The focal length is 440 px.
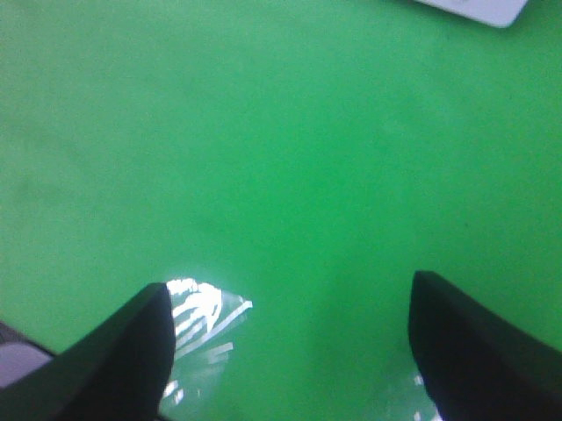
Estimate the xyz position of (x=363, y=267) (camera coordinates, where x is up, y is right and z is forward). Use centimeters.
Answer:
(-4.5, 5.1, 27.3)

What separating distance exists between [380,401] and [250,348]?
0.080m

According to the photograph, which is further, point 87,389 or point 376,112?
point 376,112

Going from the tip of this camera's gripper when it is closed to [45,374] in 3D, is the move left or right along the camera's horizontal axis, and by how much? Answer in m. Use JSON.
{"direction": "left", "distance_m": 0.037}

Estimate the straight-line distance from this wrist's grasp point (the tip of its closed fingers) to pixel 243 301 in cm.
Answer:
15.8

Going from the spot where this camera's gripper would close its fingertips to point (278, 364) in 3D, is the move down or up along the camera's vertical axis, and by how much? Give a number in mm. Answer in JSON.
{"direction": "down", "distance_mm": 70}

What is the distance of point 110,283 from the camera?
28.4cm

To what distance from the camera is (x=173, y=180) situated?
29.7 cm

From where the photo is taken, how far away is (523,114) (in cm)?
29.0

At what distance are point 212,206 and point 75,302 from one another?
10.6cm

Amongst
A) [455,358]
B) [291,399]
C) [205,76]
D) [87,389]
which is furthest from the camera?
[205,76]

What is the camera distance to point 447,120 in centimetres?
29.3

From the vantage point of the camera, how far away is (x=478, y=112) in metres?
0.293

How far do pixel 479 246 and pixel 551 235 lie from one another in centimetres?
4.3

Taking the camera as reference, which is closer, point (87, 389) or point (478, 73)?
point (87, 389)

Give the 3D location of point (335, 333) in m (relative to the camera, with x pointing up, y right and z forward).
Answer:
(-0.084, 0.032, 0.264)

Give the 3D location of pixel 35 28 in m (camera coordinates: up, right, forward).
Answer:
(0.128, -0.190, 0.343)

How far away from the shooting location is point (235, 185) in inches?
11.50

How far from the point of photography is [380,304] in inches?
10.48

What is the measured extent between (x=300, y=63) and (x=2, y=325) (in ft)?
0.865

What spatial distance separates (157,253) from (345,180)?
13.1cm

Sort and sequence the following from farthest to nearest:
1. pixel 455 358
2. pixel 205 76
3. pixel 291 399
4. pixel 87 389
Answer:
pixel 205 76
pixel 291 399
pixel 455 358
pixel 87 389

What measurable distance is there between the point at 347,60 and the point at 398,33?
1.61 inches

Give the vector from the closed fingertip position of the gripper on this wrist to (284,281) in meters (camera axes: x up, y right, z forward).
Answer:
(-0.023, 0.001, 0.153)

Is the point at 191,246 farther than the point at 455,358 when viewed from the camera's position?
Yes

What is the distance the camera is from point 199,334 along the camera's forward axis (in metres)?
0.269

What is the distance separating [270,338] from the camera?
26.6 cm
